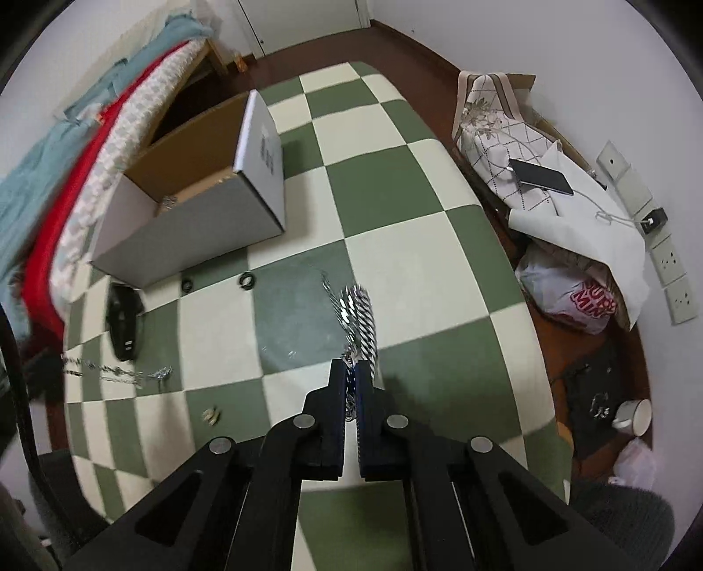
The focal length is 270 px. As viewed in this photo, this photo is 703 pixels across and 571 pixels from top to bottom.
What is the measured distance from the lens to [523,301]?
0.506ft

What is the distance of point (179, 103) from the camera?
1.413 metres

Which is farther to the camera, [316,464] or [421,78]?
[421,78]

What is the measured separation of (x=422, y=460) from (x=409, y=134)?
0.253 m

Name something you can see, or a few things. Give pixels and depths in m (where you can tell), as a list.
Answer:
- phone [543,176]: 0.434 m
- thick silver curb chain [359,312]
- thin silver chain [162,373]

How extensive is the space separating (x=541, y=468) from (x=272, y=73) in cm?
198.5

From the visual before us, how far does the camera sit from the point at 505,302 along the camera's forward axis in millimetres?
156

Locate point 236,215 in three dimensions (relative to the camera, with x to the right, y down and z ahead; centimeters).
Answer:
(-7.8, -5.8, 16.9)

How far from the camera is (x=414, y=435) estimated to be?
66mm

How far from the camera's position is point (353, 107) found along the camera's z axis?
0.799ft

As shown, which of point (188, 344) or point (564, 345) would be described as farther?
point (564, 345)

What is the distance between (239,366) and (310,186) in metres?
0.154

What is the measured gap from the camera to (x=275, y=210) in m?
0.185

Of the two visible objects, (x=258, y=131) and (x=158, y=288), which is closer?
(x=258, y=131)

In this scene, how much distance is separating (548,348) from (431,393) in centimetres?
56.8

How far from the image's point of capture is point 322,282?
184 mm

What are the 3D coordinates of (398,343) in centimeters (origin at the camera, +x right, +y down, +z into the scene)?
(2.9, 2.7, 16.2)

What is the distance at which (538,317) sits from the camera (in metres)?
0.542
